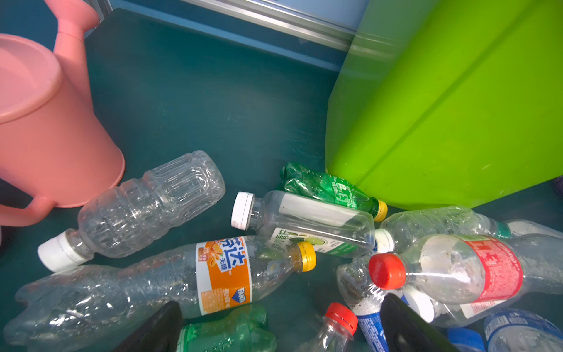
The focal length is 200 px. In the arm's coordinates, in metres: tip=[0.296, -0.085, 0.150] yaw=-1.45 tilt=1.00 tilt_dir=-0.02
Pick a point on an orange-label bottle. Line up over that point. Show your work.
Orange-label bottle: at (221, 257)
Going straight down, the gripper lands at: (250, 309)
Gap right in the image ≈ -0.030 m
Gap up in the image ≈ 0.038 m
Image right, in the arm's axes = (cos(yaw), sin(yaw)) = (cos(-1.45), sin(-1.45)) = (0.121, -0.993)
Image up, in the arm's axes = (-sin(yaw), cos(yaw)) = (0.993, 0.121)
Move = gap right × image right + gap up × image up = -0.030 × (0.121, -0.993) + 0.038 × (0.993, 0.121) = (0.034, 0.034) m
Goal = tip + move = (0.296, -0.085) + (0.034, 0.034) = (0.330, -0.051) m
Distance to move = √(0.034² + 0.034²) = 0.048 m
Lined up already (within 0.02 m)? 0.048 ≥ 0.02, so no
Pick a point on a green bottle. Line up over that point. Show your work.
Green bottle: at (309, 184)
Going straight down, the gripper lands at: (250, 309)
Gap right in the image ≈ 0.063 m
Gap up in the image ≈ 0.124 m
Image right, in the arm's axes = (cos(yaw), sin(yaw)) = (cos(-1.45), sin(-1.45)) = (0.121, -0.993)
Image up, in the arm's axes = (-sin(yaw), cos(yaw)) = (0.993, 0.121)
Move = gap right × image right + gap up × image up = 0.063 × (0.121, -0.993) + 0.124 × (0.993, 0.121) = (0.131, -0.048) m
Goal = tip + move = (0.296, -0.085) + (0.131, -0.048) = (0.427, -0.133) m
Distance to move = √(0.131² + (-0.048)²) = 0.140 m
Lined up already (within 0.02 m)? 0.140 ≥ 0.02, so no
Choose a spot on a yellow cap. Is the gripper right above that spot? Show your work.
Yellow cap: at (305, 247)
Going straight down, the gripper lands at: (250, 309)
Gap right in the image ≈ 0.057 m
Gap up in the image ≈ 0.055 m
Image right, in the arm's axes = (cos(yaw), sin(yaw)) = (cos(-1.45), sin(-1.45)) = (0.121, -0.993)
Image up, in the arm's axes = (-sin(yaw), cos(yaw)) = (0.993, 0.121)
Move = gap right × image right + gap up × image up = 0.057 × (0.121, -0.993) + 0.055 × (0.993, 0.121) = (0.062, -0.050) m
Goal = tip + move = (0.296, -0.085) + (0.062, -0.050) = (0.358, -0.135) m
Distance to move = √(0.062² + (-0.050)²) = 0.080 m
Lined up (within 0.02 m)? 0.080 ≥ 0.02, so no
